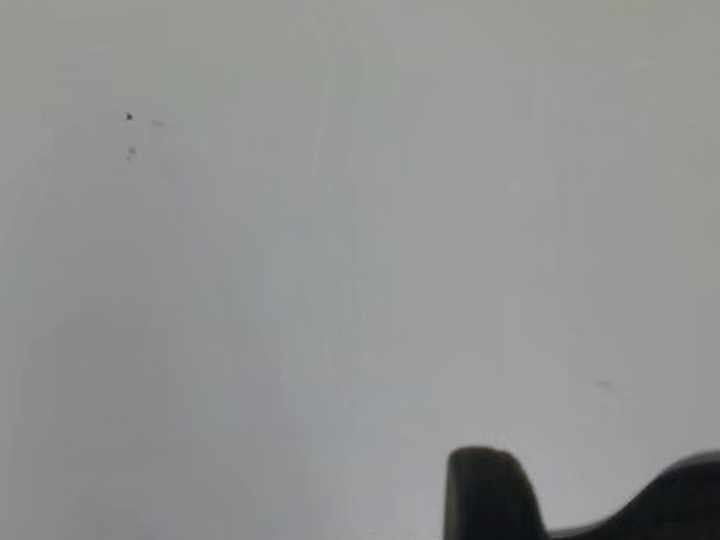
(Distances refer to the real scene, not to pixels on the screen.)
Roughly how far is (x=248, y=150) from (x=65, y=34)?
0.126 meters

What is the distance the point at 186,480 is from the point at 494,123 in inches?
9.47

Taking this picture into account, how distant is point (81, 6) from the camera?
597 millimetres

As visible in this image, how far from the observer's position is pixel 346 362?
0.509 m

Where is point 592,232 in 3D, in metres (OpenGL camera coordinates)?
(0.113, 0.018, -0.543)

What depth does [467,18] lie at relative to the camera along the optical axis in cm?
59.9

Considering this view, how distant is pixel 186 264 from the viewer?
53.0 centimetres

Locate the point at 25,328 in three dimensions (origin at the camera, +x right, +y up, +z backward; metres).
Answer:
(-0.159, -0.028, -0.513)

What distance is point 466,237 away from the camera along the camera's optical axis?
0.540m

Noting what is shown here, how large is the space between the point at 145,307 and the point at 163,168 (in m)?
0.078

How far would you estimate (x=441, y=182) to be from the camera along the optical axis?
1.816 ft

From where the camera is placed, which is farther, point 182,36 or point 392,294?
point 182,36

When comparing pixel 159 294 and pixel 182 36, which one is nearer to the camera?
pixel 159 294

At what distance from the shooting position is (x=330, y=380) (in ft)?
1.659

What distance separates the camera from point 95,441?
490mm

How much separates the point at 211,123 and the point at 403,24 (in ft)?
0.393

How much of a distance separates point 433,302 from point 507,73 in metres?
0.139

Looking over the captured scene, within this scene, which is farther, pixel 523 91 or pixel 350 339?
pixel 523 91

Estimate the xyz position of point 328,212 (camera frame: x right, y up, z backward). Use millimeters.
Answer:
(-16, 29, -545)

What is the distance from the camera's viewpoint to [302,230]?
54.0cm

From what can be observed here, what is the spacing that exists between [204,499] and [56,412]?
0.081 metres
